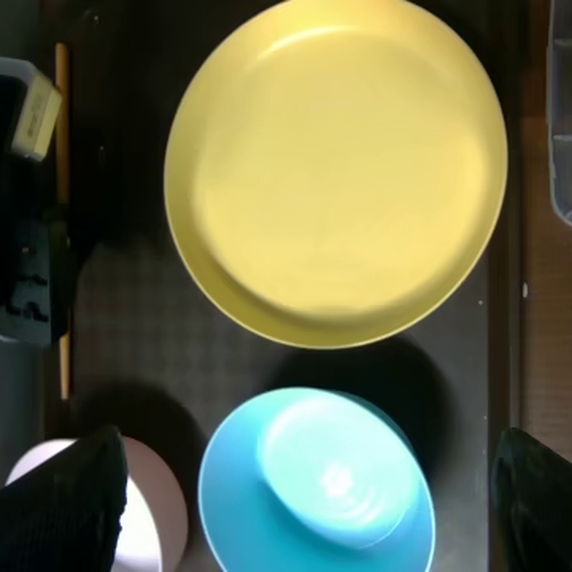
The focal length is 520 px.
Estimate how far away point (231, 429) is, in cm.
27.0
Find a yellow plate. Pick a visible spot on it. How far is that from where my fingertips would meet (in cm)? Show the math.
Where the fingertips would meet: pixel (302, 473), depth ≈ 9.5 cm
Yellow plate: pixel (334, 183), depth ≈ 28.1 cm
Ahead = object depth - fingertip depth = 28.1 - 9.5 = 18.6 cm
Right of the fingertips ≈ 1.7 cm
Down from the fingertips ≈ -8.9 cm
Total distance = √(ahead² + right² + down²) = √(18.6² + 1.7² + (-8.9)²) = 20.7 cm
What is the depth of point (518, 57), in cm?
25.1
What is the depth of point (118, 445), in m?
0.092
